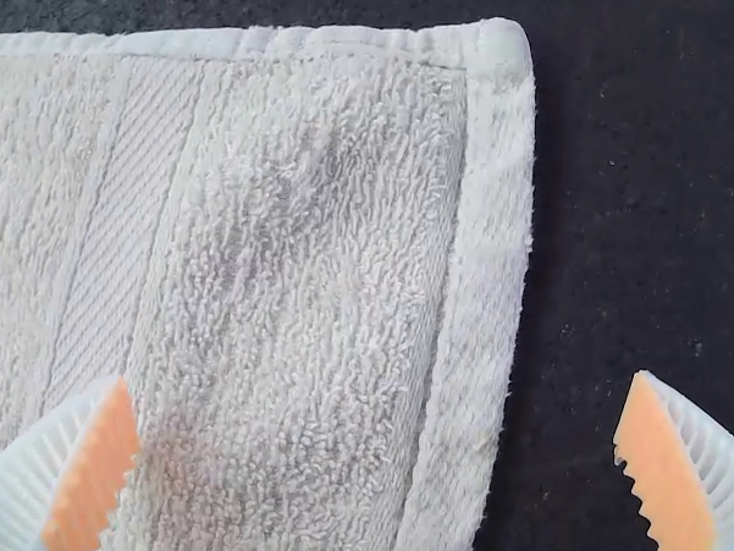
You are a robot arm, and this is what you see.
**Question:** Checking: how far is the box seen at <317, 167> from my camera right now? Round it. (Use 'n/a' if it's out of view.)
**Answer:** n/a

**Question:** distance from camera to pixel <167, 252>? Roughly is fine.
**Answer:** 128 millimetres, roughly.

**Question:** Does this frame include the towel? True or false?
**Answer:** true

